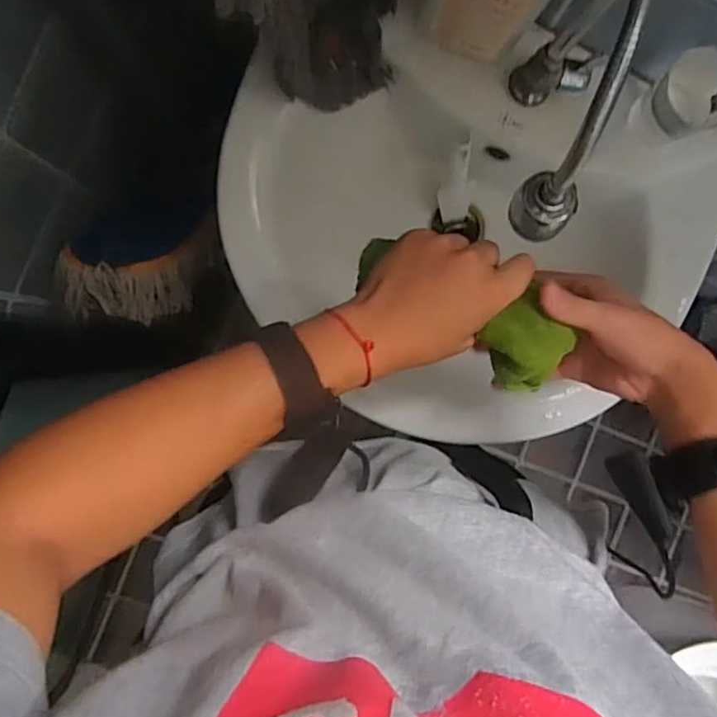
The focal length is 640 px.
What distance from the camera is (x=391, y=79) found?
26.45 inches

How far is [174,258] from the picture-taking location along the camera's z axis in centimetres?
80.2

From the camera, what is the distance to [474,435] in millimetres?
667

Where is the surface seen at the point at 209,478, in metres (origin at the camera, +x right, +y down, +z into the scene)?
(-0.087, 0.071, 0.387)

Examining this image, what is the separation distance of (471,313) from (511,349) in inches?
1.70

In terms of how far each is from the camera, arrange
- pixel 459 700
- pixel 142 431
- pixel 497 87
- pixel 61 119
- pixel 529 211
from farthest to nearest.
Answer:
pixel 61 119, pixel 497 87, pixel 529 211, pixel 142 431, pixel 459 700

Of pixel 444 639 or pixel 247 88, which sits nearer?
pixel 444 639

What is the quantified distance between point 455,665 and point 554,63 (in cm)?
51.8

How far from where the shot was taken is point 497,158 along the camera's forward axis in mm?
684

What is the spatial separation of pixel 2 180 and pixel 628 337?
60.3 cm

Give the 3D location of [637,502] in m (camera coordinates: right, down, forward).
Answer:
(0.207, 0.107, 0.455)

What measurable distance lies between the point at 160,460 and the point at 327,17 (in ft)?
1.527

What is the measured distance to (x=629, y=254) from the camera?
67.3 cm

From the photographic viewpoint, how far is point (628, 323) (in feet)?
1.423

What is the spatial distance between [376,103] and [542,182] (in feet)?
1.292

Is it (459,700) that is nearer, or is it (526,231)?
(459,700)

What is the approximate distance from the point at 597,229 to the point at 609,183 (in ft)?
0.164

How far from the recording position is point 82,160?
0.766 m

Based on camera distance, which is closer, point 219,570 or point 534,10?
point 219,570

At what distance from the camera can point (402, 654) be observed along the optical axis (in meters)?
0.274

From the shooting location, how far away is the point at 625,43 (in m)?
0.375

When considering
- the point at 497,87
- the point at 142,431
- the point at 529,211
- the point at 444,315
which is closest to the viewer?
the point at 142,431

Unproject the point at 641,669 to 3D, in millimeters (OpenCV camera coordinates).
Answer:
(135, 148, 291)
